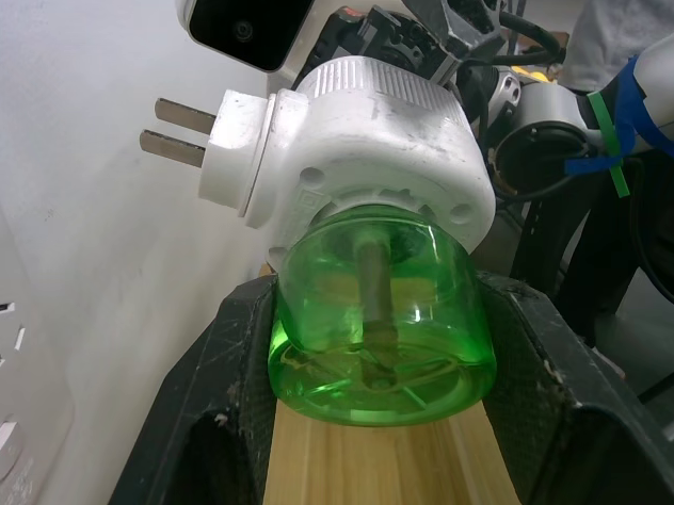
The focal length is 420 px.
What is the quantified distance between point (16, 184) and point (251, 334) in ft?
0.639

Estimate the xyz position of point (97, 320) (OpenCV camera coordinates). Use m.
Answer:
(-0.152, 0.043, 0.267)

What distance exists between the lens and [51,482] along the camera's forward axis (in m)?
0.221

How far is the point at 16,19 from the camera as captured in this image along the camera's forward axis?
0.652 ft

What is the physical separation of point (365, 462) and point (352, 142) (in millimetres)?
289

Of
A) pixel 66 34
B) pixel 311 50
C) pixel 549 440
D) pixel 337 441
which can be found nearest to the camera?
pixel 549 440

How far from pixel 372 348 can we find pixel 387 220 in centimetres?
2.5

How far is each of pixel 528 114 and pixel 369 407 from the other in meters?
0.253

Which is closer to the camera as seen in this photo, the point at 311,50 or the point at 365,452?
the point at 311,50

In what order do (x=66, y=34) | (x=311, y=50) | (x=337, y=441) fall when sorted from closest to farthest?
(x=311, y=50), (x=66, y=34), (x=337, y=441)

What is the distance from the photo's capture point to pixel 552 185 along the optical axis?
291 mm

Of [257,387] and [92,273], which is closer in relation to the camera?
[257,387]

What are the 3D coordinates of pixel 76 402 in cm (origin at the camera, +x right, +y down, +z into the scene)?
(-15.2, 8.7, 24.3)

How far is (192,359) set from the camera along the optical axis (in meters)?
0.066

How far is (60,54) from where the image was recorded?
22.9 centimetres

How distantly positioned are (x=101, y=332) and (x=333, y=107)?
9.77 inches

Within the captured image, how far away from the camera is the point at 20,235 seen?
200mm

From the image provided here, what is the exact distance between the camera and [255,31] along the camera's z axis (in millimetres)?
144

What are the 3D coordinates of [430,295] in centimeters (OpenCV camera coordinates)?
(1.6, 0.8, 7.4)

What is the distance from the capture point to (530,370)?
0.065 meters

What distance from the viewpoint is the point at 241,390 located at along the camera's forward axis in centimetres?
6.1

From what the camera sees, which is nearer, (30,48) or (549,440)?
(549,440)

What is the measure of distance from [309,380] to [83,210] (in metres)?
0.234
